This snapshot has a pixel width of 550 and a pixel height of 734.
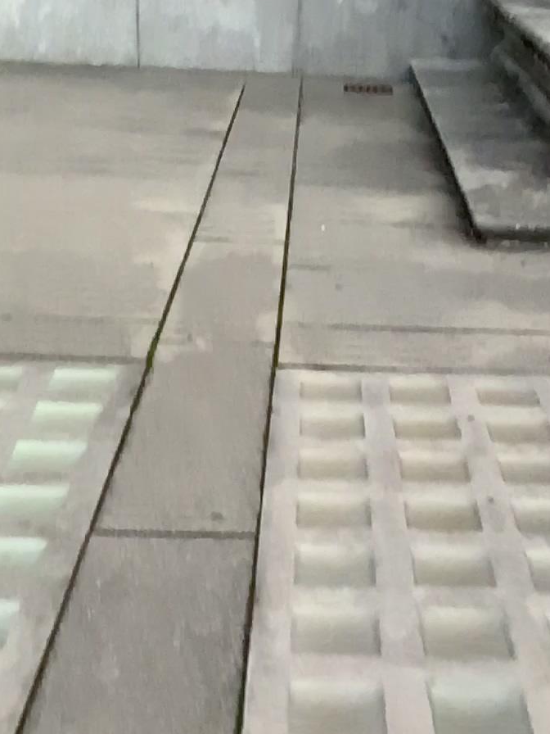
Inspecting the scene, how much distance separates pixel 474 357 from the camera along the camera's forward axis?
421cm

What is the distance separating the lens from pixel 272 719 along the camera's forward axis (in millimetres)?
2407

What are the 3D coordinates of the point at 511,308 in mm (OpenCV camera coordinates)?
(860, -213, 4700)

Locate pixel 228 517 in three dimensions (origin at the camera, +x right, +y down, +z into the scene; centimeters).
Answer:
(-11, 36, 315)

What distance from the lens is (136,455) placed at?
136 inches

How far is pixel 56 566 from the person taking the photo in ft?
9.54

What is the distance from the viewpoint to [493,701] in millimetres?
2467

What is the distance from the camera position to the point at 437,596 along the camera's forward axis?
2.83 metres

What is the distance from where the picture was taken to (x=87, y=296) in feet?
15.3

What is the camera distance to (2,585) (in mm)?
2833

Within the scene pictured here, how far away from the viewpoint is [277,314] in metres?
4.54

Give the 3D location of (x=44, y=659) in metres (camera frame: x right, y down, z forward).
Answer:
(-0.45, 0.57, 2.57)
